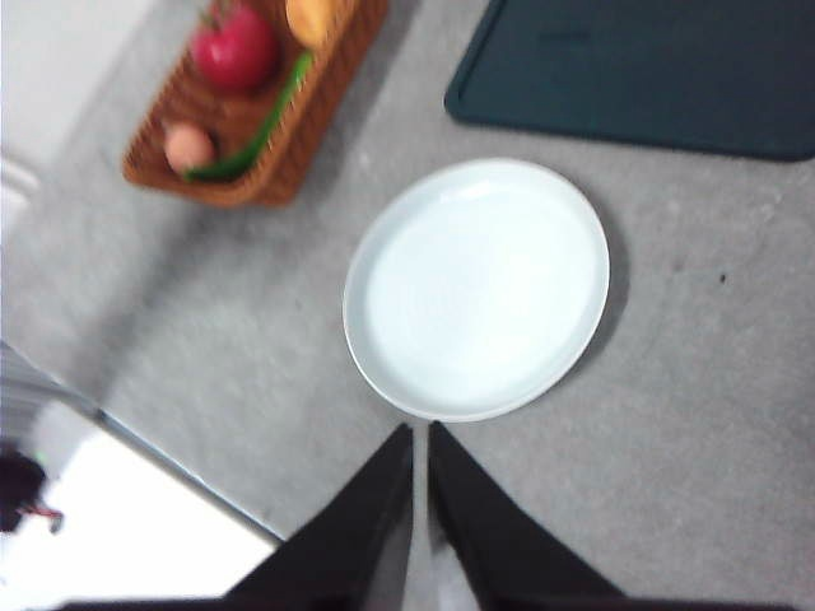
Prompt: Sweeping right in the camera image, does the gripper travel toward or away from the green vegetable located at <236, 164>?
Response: Away from

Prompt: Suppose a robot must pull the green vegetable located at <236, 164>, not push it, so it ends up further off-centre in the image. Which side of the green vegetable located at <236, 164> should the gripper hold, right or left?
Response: Left

